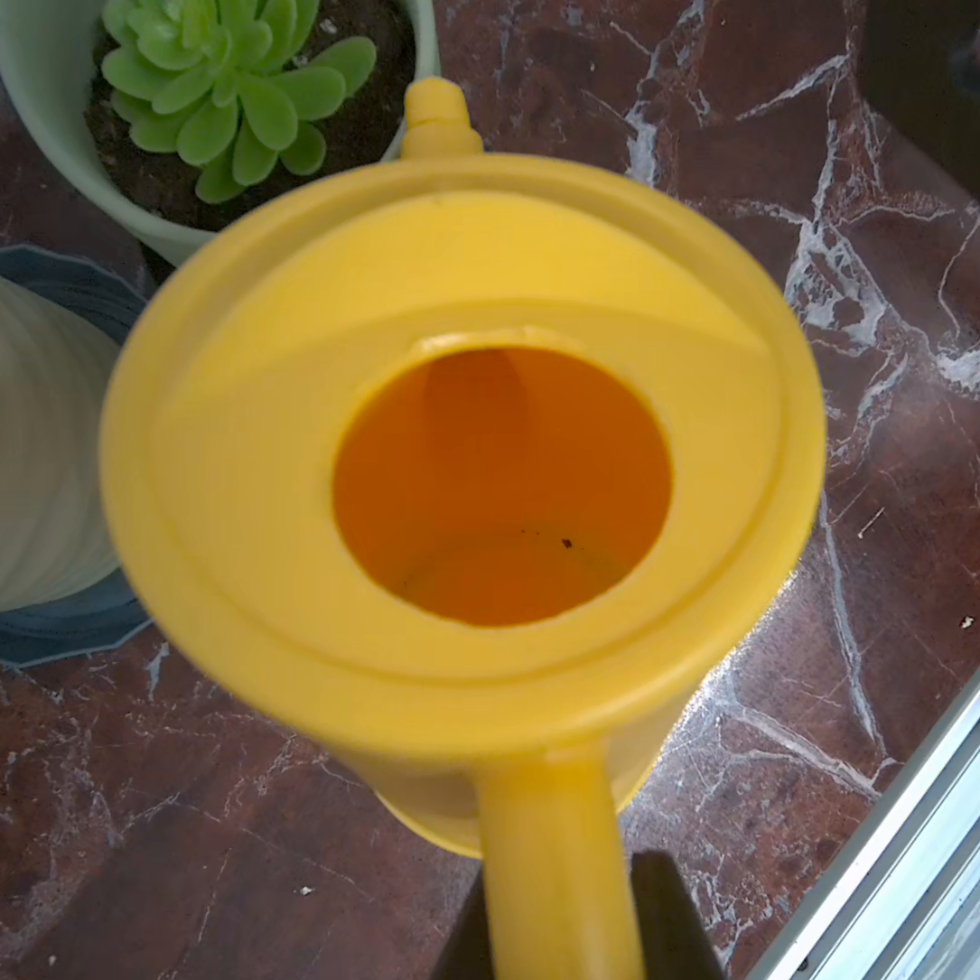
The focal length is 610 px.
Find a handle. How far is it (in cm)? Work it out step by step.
Pixel: (564, 931)
Opposite edges: (490, 933), (634, 910)
Apparent span = √((634 - 490)² + (933 - 910)²) = 146 px
True span ≈ 1.4 cm
Distance = focal length × true span / apparent span = 610 × 1.4 / 146 = 5.8 cm
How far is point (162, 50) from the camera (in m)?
0.148
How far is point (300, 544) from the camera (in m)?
0.066
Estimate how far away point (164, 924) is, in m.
0.245
